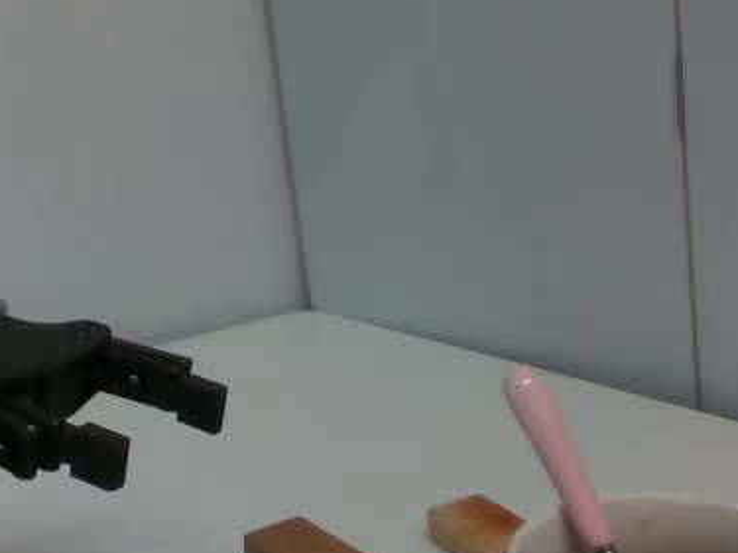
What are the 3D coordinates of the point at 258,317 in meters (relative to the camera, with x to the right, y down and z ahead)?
(-0.093, 0.035, 1.004)

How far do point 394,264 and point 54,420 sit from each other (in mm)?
497

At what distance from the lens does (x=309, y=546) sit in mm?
480

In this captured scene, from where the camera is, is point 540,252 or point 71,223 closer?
point 540,252

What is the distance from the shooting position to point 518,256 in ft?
2.558

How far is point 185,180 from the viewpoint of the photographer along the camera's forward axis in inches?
37.84

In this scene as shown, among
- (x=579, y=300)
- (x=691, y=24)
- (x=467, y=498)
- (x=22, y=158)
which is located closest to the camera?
(x=467, y=498)

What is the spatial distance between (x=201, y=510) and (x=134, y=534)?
39 mm

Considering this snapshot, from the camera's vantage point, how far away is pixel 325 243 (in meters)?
0.974

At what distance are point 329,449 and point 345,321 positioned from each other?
0.294 metres

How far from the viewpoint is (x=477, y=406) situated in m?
0.727

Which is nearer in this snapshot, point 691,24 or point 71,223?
point 691,24

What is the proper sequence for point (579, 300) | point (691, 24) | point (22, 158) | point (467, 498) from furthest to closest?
point (22, 158)
point (579, 300)
point (691, 24)
point (467, 498)

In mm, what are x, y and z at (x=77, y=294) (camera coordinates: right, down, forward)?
(-230, 14, 930)

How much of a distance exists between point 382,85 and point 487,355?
0.208 m

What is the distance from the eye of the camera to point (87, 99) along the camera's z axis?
91.5 centimetres

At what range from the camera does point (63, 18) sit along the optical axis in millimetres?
899

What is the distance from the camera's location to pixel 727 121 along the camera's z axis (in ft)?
2.046

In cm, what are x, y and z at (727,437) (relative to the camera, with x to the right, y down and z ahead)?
(18.5, 8.4, 63.7)

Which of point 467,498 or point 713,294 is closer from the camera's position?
point 467,498

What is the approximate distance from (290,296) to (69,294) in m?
0.190

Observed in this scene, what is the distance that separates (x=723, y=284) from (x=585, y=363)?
12.4cm

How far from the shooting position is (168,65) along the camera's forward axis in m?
0.943
